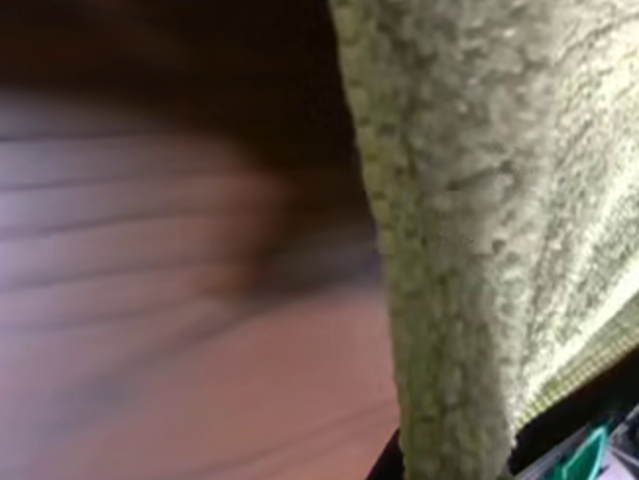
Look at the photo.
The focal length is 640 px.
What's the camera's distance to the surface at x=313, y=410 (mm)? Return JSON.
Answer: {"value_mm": 172}
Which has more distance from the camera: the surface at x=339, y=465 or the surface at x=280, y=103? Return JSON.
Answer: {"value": "surface at x=339, y=465"}
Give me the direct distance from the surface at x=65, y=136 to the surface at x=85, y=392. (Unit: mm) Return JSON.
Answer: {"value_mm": 51}
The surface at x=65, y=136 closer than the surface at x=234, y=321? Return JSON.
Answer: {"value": true}
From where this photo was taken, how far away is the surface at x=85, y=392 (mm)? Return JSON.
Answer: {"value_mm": 113}
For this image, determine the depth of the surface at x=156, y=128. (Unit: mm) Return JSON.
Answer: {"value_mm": 84}
